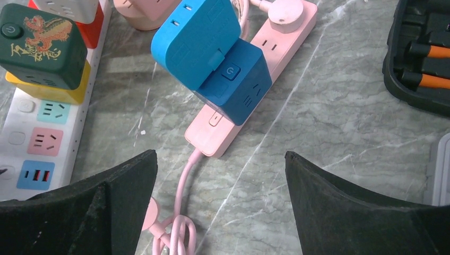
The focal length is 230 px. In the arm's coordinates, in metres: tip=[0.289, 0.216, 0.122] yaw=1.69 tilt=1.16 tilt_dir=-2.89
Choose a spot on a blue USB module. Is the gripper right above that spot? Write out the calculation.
Blue USB module: pixel (196, 36)
Going straight down, the gripper lands at: (254, 170)
Offset right in the image ≈ -0.012 m
Offset up in the image ≈ 0.077 m
Image right, in the arm's axes = (cos(yaw), sin(yaw)) = (cos(1.69), sin(1.69)) = (-0.119, 0.993)
Image up, in the arm's axes = (-sin(yaw), cos(yaw)) = (-0.993, -0.119)
Move = offset right · image right + offset up · image up = -0.012 · (-0.119, 0.993) + 0.077 · (-0.993, -0.119) = (-0.075, -0.021) m
Goal = tip + move = (0.289, 0.216) + (-0.075, -0.021) = (0.214, 0.195) m
Length of the move = √((-0.075)² + (-0.021)²) = 0.078 m
Lined up (within 0.02 m)? 0.078 ≥ 0.02, so no
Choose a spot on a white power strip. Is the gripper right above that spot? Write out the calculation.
White power strip: pixel (19, 162)
Going straight down, the gripper lands at: (254, 170)
Offset right in the image ≈ -0.280 m
Offset up in the image ≈ 0.009 m
Image right, in the arm's axes = (cos(yaw), sin(yaw)) = (cos(1.69), sin(1.69)) = (-0.119, 0.993)
Image up, in the arm's axes = (-sin(yaw), cos(yaw)) = (-0.993, -0.119)
Move = offset right · image right + offset up · image up = -0.280 · (-0.119, 0.993) + 0.009 · (-0.993, -0.119) = (0.024, -0.279) m
Goal = tip + move = (0.289, 0.216) + (0.024, -0.279) = (0.313, -0.063) m
Length of the move = √(0.024² + (-0.279)²) = 0.280 m
Lined up (within 0.02 m)? 0.280 ≥ 0.02, so no
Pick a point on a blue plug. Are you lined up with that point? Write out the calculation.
Blue plug: pixel (232, 91)
Going straight down, the gripper lands at: (254, 170)
Offset right in the image ≈ 0.000 m
Offset up in the image ≈ 0.054 m
Image right, in the arm's axes = (cos(yaw), sin(yaw)) = (cos(1.69), sin(1.69)) = (-0.119, 0.993)
Image up, in the arm's axes = (-sin(yaw), cos(yaw)) = (-0.993, -0.119)
Move = offset right · image right + offset up · image up = 0.000 · (-0.119, 0.993) + 0.054 · (-0.993, -0.119) = (-0.054, -0.006) m
Goal = tip + move = (0.289, 0.216) + (-0.054, -0.006) = (0.235, 0.210) m
Length of the move = √((-0.054)² + (-0.006)²) = 0.054 m
Lined up (within 0.02 m)? 0.054 ≥ 0.02, so no
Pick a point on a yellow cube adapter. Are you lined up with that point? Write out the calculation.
Yellow cube adapter: pixel (44, 92)
Going straight down, the gripper lands at: (254, 170)
Offset right in the image ≈ -0.236 m
Offset up in the image ≈ 0.089 m
Image right, in the arm's axes = (cos(yaw), sin(yaw)) = (cos(1.69), sin(1.69)) = (-0.119, 0.993)
Image up, in the arm's axes = (-sin(yaw), cos(yaw)) = (-0.993, -0.119)
Move = offset right · image right + offset up · image up = -0.236 · (-0.119, 0.993) + 0.089 · (-0.993, -0.119) = (-0.060, -0.245) m
Goal = tip + move = (0.289, 0.216) + (-0.060, -0.245) = (0.229, -0.029) m
Length of the move = √((-0.060)² + (-0.245)²) = 0.252 m
Lined up (within 0.02 m)? 0.252 ≥ 0.02, so no
